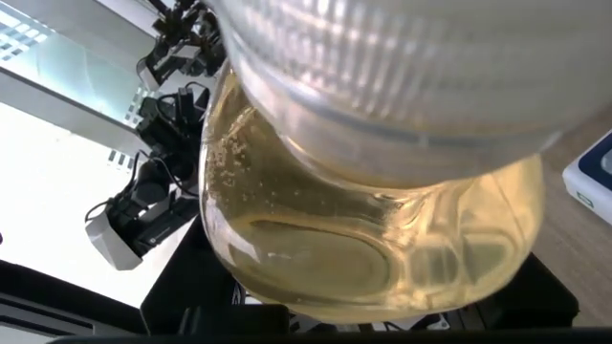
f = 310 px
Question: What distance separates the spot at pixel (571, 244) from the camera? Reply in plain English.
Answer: Seen from the camera, the spot at pixel (571, 244) lies at a depth of 331 millimetres.

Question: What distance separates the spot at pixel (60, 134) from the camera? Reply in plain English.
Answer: Seen from the camera, the spot at pixel (60, 134) lies at a depth of 2491 millimetres.

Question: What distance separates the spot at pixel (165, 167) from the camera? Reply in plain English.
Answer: Seen from the camera, the spot at pixel (165, 167) lies at a depth of 583 millimetres.

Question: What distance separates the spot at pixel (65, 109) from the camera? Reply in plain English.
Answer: Seen from the camera, the spot at pixel (65, 109) lies at a depth of 2552 millimetres.

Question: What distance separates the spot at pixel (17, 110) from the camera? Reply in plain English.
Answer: Seen from the camera, the spot at pixel (17, 110) lies at a depth of 2389 millimetres.

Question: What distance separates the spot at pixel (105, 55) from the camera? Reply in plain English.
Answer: Seen from the camera, the spot at pixel (105, 55) lies at a depth of 2541 millimetres.

